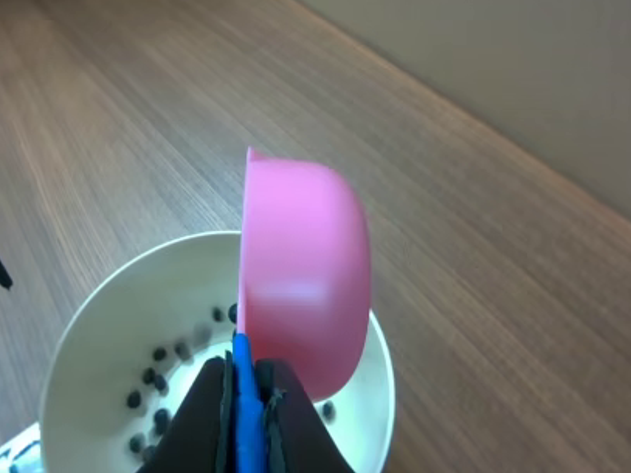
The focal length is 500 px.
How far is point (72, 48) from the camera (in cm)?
63.1
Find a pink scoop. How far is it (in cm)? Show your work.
Pixel: (304, 306)
Edge pixels: (241, 272), (370, 278)
Apparent size = sqrt((370 - 241)^2 + (278 - 272)^2) = 129 px
Real size: about 3.4 cm
Distance = focal length * real size / apparent size = 500 * 3.4 / 129 = 13.2 cm
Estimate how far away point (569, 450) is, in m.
0.284
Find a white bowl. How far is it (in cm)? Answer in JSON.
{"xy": [146, 310], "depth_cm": 30.2}
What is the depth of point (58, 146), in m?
0.516
